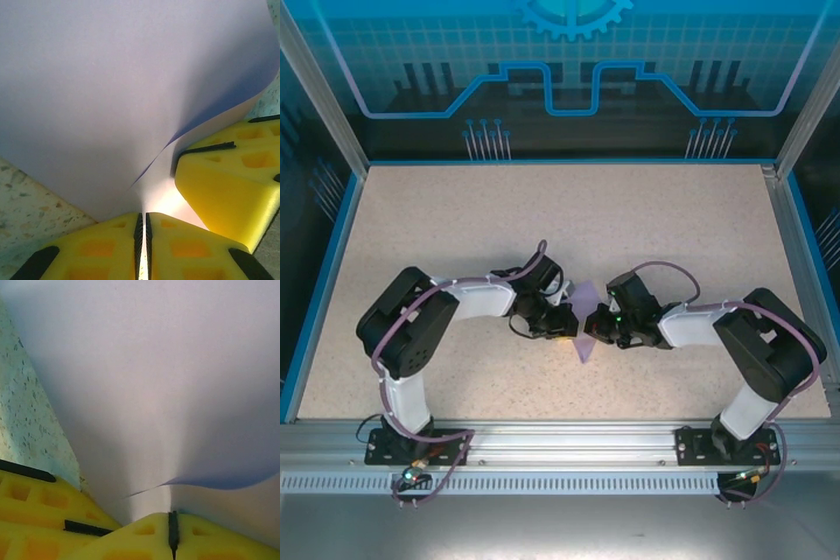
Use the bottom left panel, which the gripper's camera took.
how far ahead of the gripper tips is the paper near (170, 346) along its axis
roughly 1 cm
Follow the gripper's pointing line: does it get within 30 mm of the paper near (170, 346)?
no
